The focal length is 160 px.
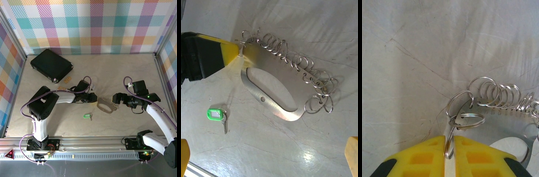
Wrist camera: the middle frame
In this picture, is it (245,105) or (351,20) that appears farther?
(245,105)

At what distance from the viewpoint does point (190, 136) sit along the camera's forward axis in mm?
366

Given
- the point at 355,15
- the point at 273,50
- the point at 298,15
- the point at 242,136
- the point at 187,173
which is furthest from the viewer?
the point at 187,173

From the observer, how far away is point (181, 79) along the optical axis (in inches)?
8.11

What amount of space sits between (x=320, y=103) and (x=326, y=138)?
4.6cm

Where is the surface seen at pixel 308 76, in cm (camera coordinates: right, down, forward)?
(5.1, -1.6, 20.6)

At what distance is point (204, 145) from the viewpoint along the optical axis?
1.110ft

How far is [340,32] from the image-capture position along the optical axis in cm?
18.4

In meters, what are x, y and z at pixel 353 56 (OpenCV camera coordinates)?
(0.095, -0.036, 0.179)

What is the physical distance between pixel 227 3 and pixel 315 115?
0.771 feet

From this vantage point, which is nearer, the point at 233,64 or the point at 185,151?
the point at 185,151

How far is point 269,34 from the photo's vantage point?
232mm

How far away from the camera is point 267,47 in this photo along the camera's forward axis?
23.5 cm

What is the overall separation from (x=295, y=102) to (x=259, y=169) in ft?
0.45

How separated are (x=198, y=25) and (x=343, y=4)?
0.884 ft

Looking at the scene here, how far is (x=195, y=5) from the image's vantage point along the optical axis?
0.31 m

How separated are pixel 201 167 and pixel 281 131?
241 mm

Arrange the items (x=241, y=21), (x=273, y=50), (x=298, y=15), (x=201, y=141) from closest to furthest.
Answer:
(x=298, y=15) → (x=273, y=50) → (x=241, y=21) → (x=201, y=141)

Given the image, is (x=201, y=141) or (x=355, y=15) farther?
(x=201, y=141)

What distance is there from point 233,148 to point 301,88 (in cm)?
17.5

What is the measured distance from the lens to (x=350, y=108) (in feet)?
0.61

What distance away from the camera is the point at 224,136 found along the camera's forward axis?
303 millimetres

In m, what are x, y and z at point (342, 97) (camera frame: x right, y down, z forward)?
(0.087, 0.010, 0.189)
